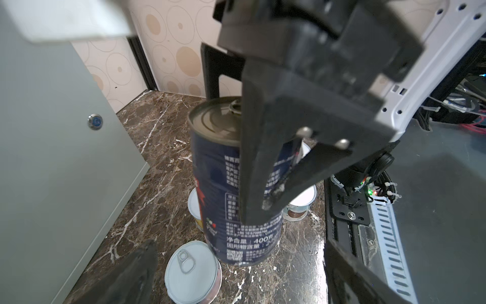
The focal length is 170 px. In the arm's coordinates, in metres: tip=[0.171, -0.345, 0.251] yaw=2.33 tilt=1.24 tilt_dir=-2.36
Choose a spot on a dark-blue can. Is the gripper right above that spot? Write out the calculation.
Dark-blue can: pixel (231, 189)
Going straight down, the gripper lands at: (246, 302)
Error right in the image ~ -0.003 m
Error up in the image ~ 0.023 m
Image right, in the arm's axes = (cos(yaw), sin(yaw)) = (cos(2.33), sin(2.33)) = (-0.688, 0.725)
Image up, in the arm's axes = (-sin(yaw), cos(yaw)) = (-0.725, -0.688)
Move = error right * image right + error up * image up = -0.003 * (-0.688, 0.725) + 0.023 * (-0.725, -0.688) = (-0.015, -0.018) m
Goal = tip + move = (0.171, -0.345) + (-0.015, -0.018) = (0.156, -0.363) m
Length of the move = sqrt((-0.015)**2 + (-0.018)**2) = 0.023 m
Lined up (within 0.02 m)? 0.023 >= 0.02, so no
